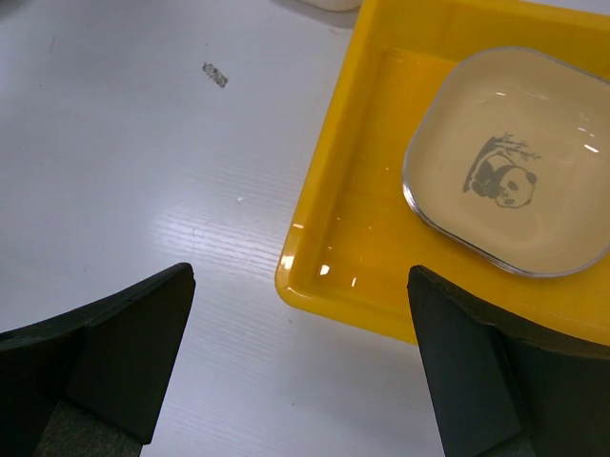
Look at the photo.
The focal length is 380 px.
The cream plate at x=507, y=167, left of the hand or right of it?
right
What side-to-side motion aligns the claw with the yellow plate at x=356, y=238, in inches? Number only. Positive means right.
+1.6
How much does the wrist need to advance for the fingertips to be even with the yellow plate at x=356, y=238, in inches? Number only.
4.1
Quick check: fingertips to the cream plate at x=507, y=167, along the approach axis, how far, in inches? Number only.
5.3
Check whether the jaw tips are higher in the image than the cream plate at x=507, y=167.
no
